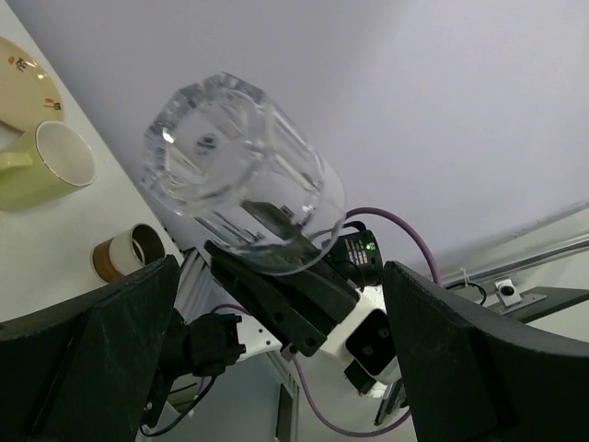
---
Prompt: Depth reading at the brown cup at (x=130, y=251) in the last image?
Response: 51.5 centimetres.

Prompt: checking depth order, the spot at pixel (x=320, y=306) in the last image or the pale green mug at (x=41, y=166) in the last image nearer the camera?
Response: The spot at pixel (x=320, y=306) in the last image.

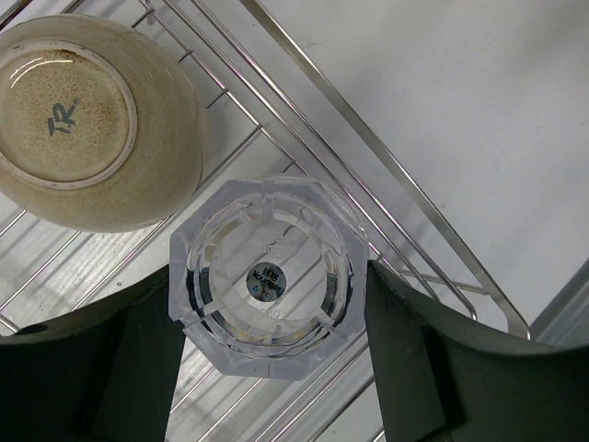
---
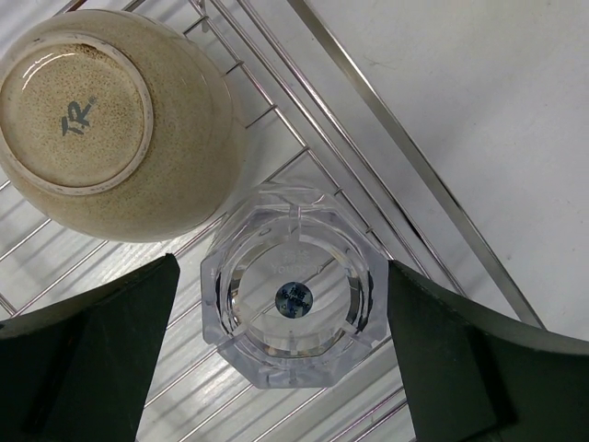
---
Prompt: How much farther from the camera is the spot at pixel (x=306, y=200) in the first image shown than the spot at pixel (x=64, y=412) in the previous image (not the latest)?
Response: 10.8 centimetres.

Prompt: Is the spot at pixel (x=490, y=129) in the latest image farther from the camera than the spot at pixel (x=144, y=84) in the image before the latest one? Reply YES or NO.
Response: YES.

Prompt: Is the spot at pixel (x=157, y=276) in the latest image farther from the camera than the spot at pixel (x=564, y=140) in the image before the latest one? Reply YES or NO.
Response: NO.

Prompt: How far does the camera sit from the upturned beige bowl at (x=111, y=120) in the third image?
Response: 13.7 centimetres.

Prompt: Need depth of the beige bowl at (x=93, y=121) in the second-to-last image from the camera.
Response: 15.1 centimetres.

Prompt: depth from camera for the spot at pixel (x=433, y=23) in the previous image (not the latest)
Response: 26.0 centimetres.

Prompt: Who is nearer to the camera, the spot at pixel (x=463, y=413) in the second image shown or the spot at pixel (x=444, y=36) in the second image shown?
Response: The spot at pixel (x=463, y=413) in the second image shown.

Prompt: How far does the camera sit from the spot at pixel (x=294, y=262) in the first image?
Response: 20.3 centimetres.

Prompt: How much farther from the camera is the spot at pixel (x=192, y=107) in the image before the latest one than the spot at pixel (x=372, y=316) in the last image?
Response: 7.2 centimetres.

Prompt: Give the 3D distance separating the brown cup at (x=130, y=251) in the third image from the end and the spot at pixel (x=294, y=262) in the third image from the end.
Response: 39.1 centimetres.

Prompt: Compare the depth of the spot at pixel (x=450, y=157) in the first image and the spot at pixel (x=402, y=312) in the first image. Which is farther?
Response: The spot at pixel (x=450, y=157) in the first image.

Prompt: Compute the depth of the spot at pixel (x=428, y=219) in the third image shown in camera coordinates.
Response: 23.6 centimetres.

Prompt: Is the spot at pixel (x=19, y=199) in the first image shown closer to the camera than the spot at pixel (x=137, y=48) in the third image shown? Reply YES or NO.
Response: NO.

